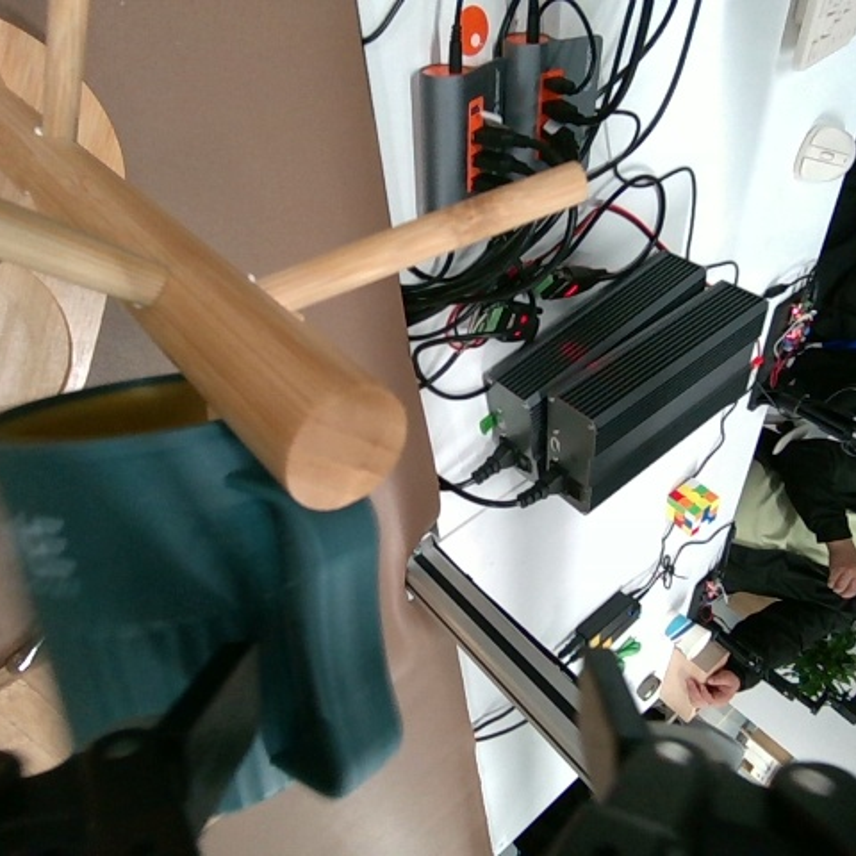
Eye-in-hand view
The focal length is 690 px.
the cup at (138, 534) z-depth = 137 mm
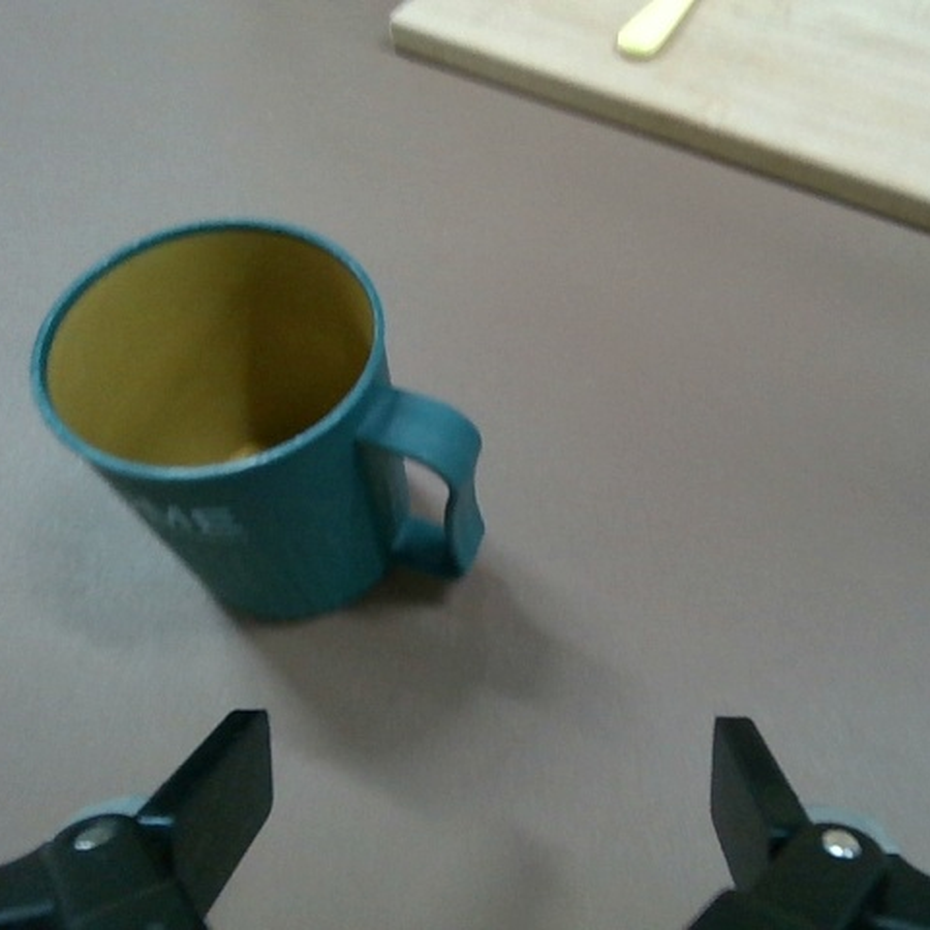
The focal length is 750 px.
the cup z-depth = 265 mm
